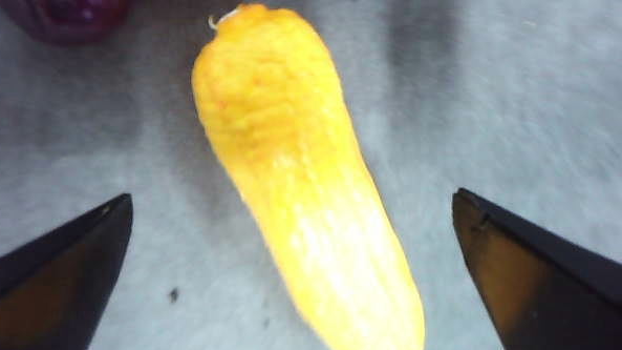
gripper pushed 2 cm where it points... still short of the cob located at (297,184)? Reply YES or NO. NO.
